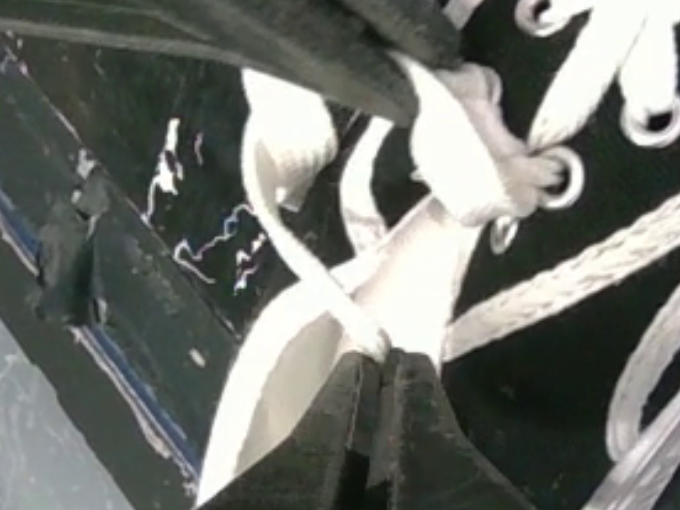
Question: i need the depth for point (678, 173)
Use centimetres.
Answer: The camera is 13.2 cm from point (678, 173).

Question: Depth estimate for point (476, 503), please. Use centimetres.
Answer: Roughly 8.8 cm.

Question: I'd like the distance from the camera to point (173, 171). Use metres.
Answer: Its depth is about 0.323 m.

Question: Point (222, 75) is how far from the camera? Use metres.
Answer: The depth is 0.288 m.

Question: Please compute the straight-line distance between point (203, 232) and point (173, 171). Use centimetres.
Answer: Roughly 2.0 cm in a straight line.

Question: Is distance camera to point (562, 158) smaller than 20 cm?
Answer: Yes

